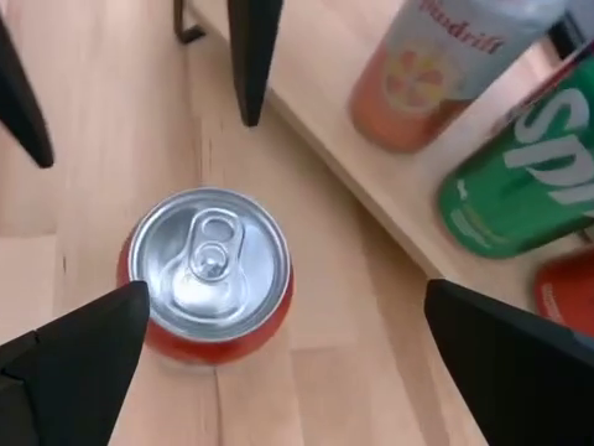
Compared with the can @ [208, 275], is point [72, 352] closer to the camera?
yes
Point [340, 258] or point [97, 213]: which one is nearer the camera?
Point [97, 213] is closest.
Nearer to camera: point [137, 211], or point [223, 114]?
Pretty sure it's point [137, 211].
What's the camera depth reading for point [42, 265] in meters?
Approximately 0.23 m.
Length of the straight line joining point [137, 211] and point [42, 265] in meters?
Around 0.07 m, point to point.
